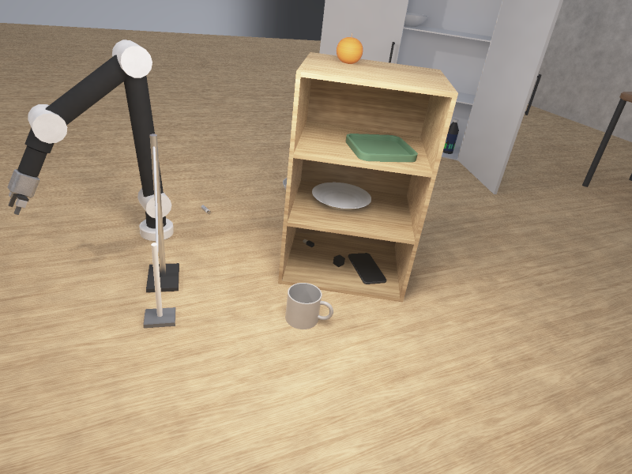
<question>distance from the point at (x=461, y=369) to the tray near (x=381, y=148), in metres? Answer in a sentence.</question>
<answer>My estimate is 0.59 m.</answer>
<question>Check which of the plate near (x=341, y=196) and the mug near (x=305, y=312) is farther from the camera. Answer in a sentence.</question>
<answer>The plate is the more distant one.</answer>
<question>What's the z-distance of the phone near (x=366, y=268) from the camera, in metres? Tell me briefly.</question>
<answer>Around 1.39 m.</answer>
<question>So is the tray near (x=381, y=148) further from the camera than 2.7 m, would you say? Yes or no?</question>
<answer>No</answer>
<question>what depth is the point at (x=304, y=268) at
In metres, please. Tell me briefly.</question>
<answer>Somewhere near 1.37 m.</answer>
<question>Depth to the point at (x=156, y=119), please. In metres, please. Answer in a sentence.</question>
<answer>The depth is 2.43 m.</answer>
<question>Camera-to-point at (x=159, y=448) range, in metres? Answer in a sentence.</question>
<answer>It's 0.84 m away.</answer>
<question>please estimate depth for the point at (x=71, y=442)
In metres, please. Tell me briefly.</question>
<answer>Approximately 0.83 m.</answer>
